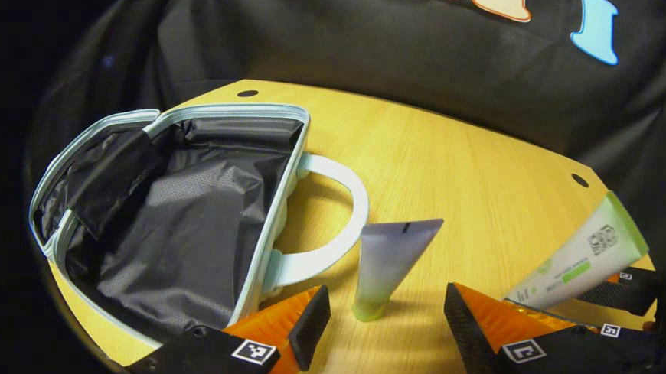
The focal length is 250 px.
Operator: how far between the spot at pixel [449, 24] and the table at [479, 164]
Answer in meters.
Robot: Roughly 0.360 m in a straight line.
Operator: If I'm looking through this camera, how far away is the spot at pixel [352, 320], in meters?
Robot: The spot at pixel [352, 320] sits about 0.175 m away.
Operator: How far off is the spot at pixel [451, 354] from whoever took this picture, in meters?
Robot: That's 0.141 m.
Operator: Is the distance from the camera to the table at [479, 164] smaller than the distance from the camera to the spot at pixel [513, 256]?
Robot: nope
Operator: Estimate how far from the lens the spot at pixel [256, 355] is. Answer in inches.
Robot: That's 2.5 in.
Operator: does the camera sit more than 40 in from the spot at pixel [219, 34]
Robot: nope
